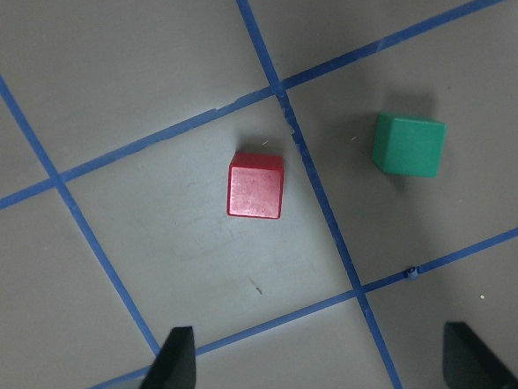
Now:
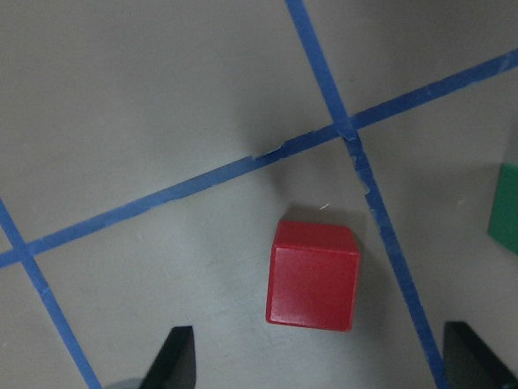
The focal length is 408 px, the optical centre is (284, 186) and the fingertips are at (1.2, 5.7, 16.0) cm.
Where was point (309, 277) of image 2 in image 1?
[253, 185]
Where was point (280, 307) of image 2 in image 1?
[235, 204]
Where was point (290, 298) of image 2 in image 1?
[241, 198]
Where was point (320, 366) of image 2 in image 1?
[264, 251]
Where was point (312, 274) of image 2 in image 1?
[255, 183]
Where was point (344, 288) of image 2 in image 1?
[276, 191]
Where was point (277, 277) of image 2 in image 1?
[232, 185]
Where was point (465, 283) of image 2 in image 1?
[357, 191]
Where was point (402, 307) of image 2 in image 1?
[317, 208]
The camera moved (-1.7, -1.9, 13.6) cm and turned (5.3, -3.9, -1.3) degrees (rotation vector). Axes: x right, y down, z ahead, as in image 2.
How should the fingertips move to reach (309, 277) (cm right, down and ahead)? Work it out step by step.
Same point in image 1: (253, 185)
Lens distortion: small
Without the rotation = (253, 185) rotated by (-5.3, 3.9, 1.3) degrees = (280, 222)
Shift in y = 222 - 277 = -55 px
Pixels from centre = 222 - 186 = 36 px
Depth = (focal length × move down - pixels from centre × move ahead) / shift = (408 × (-1.9) - 36 × 13.6) / (-55) = (-775.2 - 489.6) / (-55) = -1264.8 / (-55) = 23.0 cm
Right of the camera = (x - centre x) × depth / focal length = (309 - 284) × 23.0 / 408 = 1.4 cm
Down from the camera = (y - centre y) × depth / focal length = (277 - 186) × 23.0 / 408 = 5.1 cm
From the fingertips = (right, down, depth) - fingertips = (1.4, 5.1, 23.0) - (1.2, 5.7, 16.0) = (0.2, -0.6, 7.0) cm
Is that point where the fingertips would close? no
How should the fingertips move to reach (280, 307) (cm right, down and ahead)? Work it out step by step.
Same point in image 1: (235, 204)
Lens distortion: small
Without the rotation = (235, 204) rotated by (-5.3, 3.9, 1.3) degrees = (262, 241)
Shift in y = 241 - 307 = -66 px
Pixels from centre = 241 - 186 = 55 px
Depth = (focal length × move down - pixels from centre × move ahead) / shift = (408 × (-1.9) - 55 × 13.6) / (-66) = (-775.2 - 748) / (-66) = -1523.2 / (-66) = 23.1 cm
Right of the camera = (x - centre x) × depth / focal length = (280 - 284) × 23.1 / 408 = -0.2 cm
Down from the camera = (y - centre y) × depth / focal length = (307 - 186) × 23.1 / 408 = 6.9 cm
From the fingertips = (right, down, depth) - fingertips = (-0.2, 6.9, 23.1) - (1.2, 5.7, 16.0) = (-1.4, 1.2, 7.1) cm
Is that point where the fingertips would close? no
